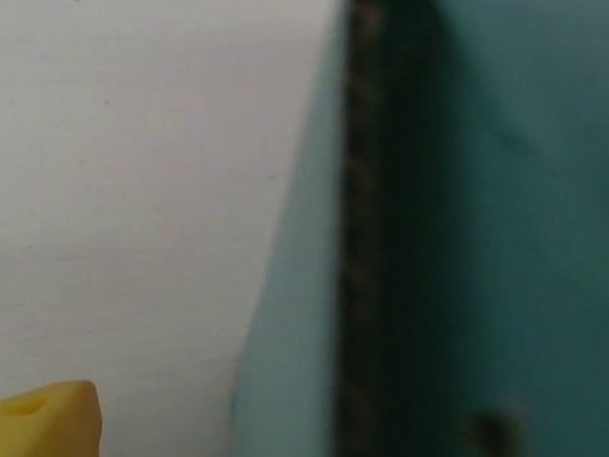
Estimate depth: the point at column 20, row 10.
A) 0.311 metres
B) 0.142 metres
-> B) 0.142 metres
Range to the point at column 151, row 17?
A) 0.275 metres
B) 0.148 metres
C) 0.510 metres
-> B) 0.148 metres
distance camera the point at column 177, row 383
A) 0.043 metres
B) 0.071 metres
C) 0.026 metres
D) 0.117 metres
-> D) 0.117 metres
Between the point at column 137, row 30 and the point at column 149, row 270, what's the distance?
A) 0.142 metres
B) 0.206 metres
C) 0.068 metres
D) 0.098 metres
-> C) 0.068 metres
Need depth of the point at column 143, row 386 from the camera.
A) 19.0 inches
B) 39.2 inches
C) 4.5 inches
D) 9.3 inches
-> C) 4.5 inches
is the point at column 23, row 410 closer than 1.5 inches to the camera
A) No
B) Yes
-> A) No
